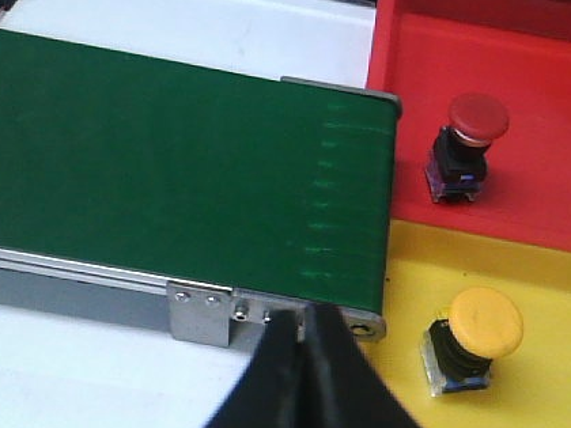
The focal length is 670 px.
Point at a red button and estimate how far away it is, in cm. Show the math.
Location: (476, 114)
Endpoints: (449, 110), (507, 122)
Apparent span = √((507 − 449)² + (122 − 110)²) = 59 px
Real span ≈ 3.6 cm
Distance from the camera = focal length × real span / apparent span = 670 × 3.6 / 59 = 40.9 cm
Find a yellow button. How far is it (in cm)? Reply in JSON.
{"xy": [486, 321], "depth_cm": 33.5}
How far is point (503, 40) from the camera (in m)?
0.569
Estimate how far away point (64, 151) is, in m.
0.376
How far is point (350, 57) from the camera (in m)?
0.539
